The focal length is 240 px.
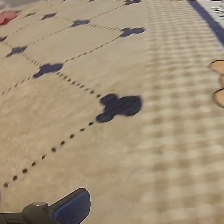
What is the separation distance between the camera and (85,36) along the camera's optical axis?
56.8 centimetres

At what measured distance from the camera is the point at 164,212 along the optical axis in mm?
185

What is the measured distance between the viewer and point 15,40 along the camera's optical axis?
2.247 ft

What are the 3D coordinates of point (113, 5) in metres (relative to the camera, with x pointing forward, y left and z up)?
(0.770, 0.009, 0.366)

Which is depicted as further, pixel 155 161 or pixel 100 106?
pixel 100 106

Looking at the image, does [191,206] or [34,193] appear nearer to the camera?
[191,206]

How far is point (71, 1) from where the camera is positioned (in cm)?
98.5

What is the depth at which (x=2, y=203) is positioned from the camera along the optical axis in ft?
0.749

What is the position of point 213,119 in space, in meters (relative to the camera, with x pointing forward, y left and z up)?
(0.255, -0.115, -0.008)

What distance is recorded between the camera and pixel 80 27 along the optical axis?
0.640 m

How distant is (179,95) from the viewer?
0.300 m

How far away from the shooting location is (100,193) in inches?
8.50

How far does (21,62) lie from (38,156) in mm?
326

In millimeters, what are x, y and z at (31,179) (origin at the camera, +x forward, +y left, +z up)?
(246, 92, -72)

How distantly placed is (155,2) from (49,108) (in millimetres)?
562

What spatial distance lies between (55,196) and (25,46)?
507 millimetres

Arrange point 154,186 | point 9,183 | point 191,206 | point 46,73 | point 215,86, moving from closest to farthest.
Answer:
point 191,206, point 154,186, point 9,183, point 215,86, point 46,73

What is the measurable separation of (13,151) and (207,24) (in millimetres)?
477

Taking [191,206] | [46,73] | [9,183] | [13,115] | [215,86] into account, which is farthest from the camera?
[46,73]

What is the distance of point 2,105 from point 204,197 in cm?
34.1

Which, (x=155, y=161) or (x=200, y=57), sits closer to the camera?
(x=155, y=161)

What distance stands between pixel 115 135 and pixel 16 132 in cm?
14.5

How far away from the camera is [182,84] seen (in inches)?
12.46
